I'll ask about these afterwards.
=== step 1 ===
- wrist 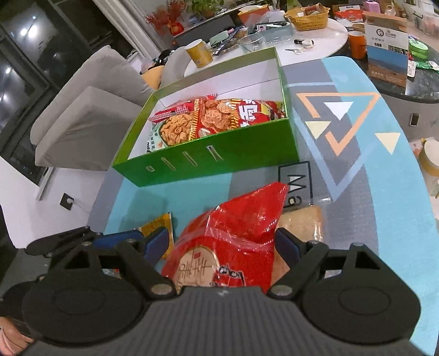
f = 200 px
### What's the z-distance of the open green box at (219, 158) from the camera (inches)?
9.8 inches

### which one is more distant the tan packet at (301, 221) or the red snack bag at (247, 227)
The tan packet

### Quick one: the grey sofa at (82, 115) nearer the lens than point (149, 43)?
Yep

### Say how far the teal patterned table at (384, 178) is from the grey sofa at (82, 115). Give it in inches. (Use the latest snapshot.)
25.8 inches

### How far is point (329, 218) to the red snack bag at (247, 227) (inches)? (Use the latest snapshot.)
3.9 inches

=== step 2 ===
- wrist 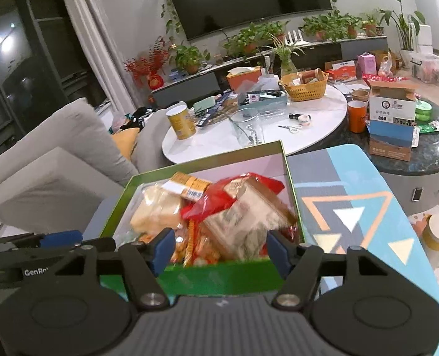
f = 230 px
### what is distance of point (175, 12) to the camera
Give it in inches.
75.0 inches

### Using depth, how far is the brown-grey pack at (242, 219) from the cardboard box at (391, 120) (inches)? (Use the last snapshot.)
21.5 inches

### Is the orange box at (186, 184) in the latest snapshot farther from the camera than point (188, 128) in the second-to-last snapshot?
Yep

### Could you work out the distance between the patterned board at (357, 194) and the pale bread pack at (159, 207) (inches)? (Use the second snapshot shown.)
11.2 inches

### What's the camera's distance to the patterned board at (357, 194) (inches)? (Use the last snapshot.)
11.5 inches

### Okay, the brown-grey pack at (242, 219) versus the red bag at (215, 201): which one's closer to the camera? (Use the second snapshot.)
The brown-grey pack

